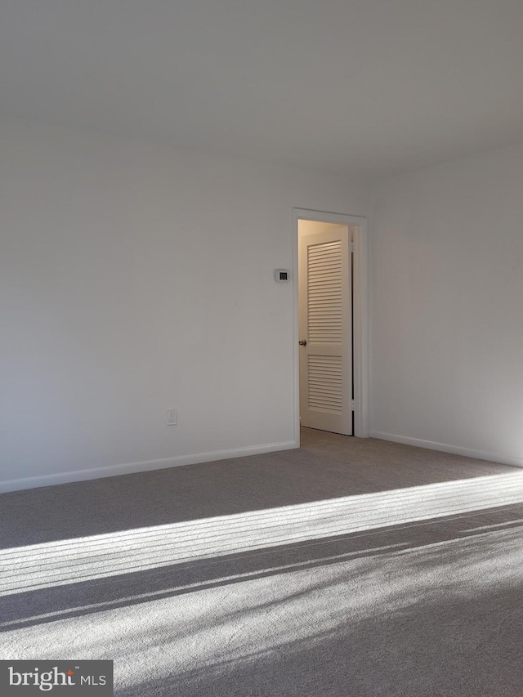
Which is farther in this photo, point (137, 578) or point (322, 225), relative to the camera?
point (322, 225)

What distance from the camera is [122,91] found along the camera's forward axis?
378 centimetres

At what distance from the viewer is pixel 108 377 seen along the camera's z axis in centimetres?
464

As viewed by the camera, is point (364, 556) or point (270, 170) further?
point (270, 170)

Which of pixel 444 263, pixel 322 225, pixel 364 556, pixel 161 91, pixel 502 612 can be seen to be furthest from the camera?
pixel 322 225

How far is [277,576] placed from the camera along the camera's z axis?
2777 mm

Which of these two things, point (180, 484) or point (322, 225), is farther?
point (322, 225)

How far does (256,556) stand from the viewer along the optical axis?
3.02 m

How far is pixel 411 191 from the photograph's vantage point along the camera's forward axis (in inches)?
223

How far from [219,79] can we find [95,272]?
170 centimetres

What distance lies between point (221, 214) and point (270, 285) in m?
0.76

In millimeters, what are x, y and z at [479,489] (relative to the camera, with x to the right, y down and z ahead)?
(1464, 945, 4176)

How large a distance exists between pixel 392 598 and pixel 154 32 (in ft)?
9.24

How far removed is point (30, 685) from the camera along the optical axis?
1.90 m

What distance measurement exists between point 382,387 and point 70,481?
3050mm

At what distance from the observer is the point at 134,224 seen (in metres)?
4.73

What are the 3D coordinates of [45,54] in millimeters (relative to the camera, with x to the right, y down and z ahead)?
(-1135, -1545, 3264)

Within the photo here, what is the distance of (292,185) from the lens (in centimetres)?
552

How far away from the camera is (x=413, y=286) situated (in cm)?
569

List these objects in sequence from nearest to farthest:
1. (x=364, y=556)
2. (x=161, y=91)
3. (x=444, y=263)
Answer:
(x=364, y=556), (x=161, y=91), (x=444, y=263)

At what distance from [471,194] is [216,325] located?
7.78 feet

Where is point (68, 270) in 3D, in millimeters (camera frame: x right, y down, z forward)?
(-1384, -562, 4449)

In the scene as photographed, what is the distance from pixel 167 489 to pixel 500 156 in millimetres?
3610
